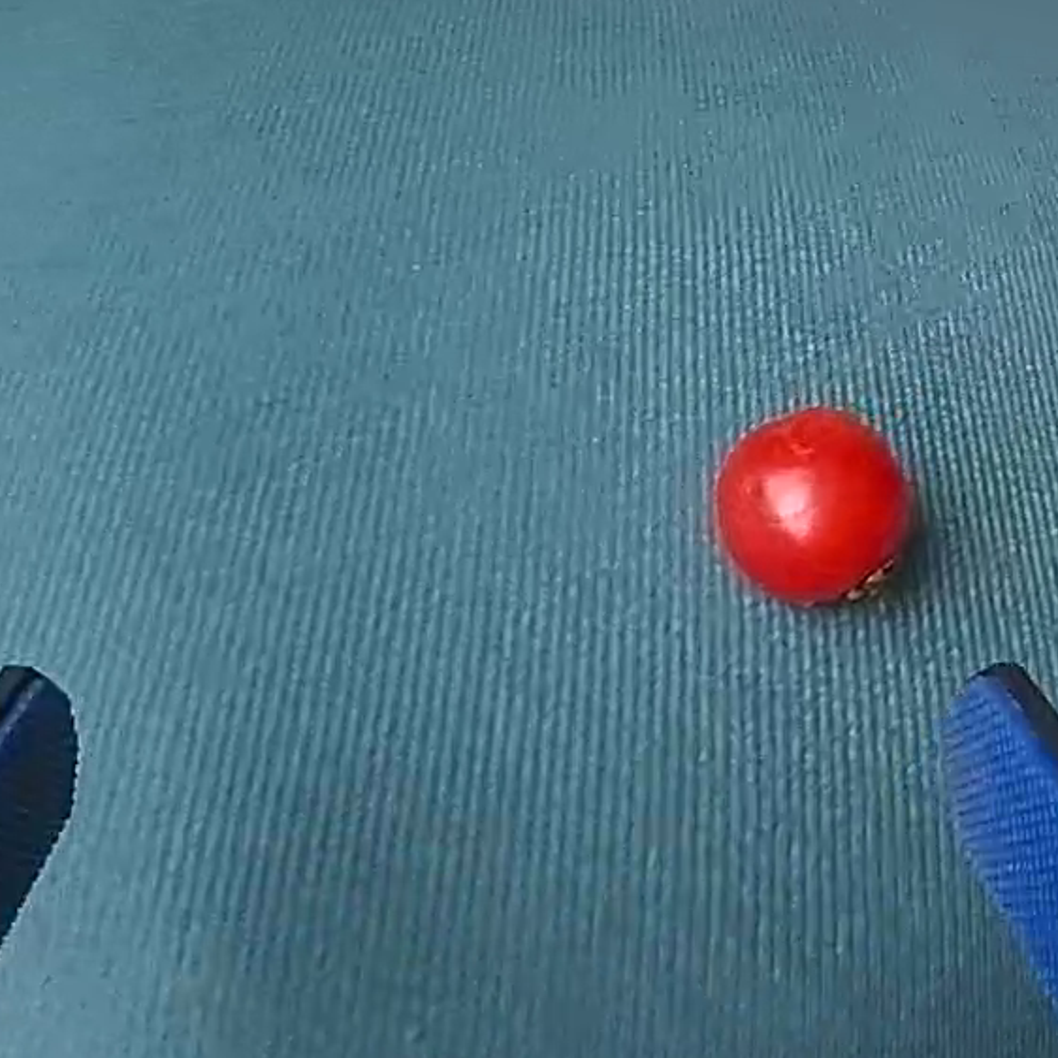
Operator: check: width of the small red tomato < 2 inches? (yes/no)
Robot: yes
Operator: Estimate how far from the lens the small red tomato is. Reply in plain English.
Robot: It's roughly 6 inches from the lens.
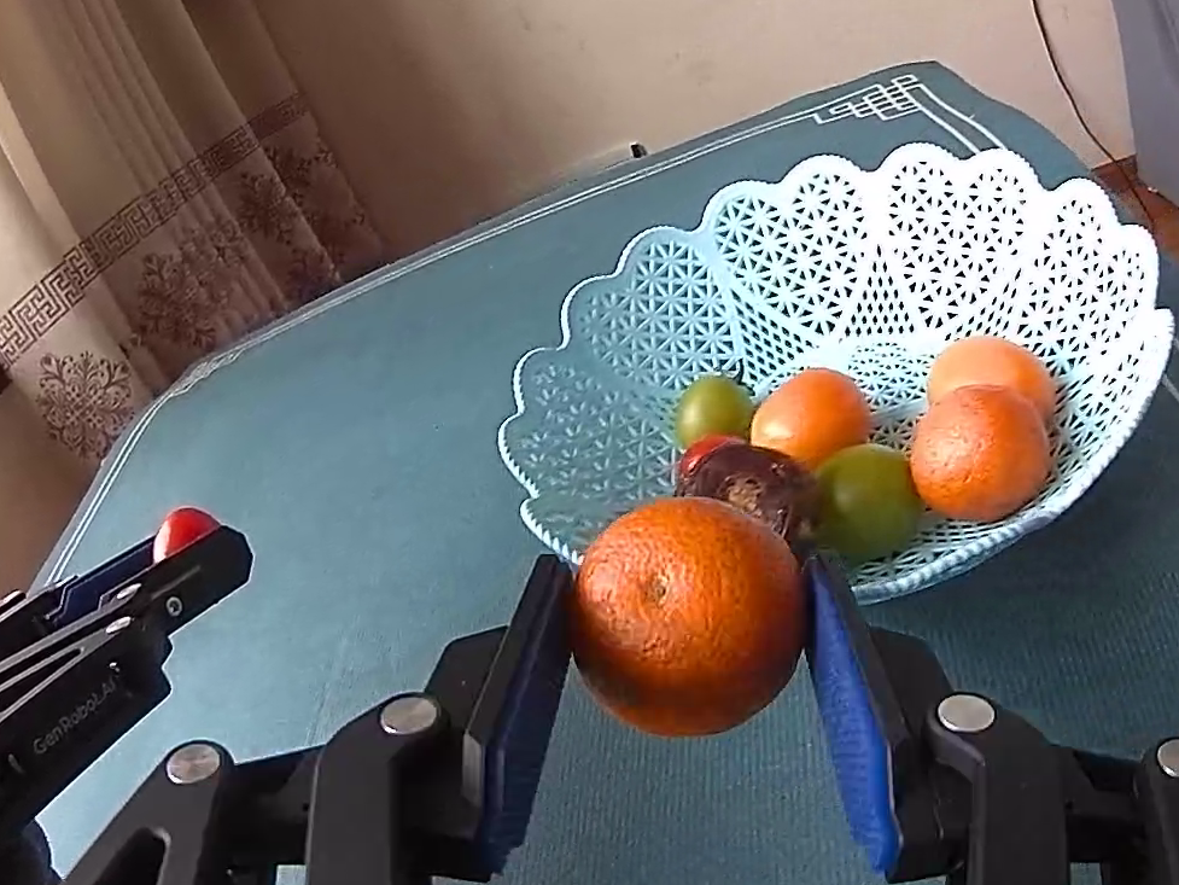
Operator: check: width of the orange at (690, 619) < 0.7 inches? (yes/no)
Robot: no
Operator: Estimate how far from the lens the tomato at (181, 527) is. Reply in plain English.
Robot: It's roughly 7 inches from the lens.
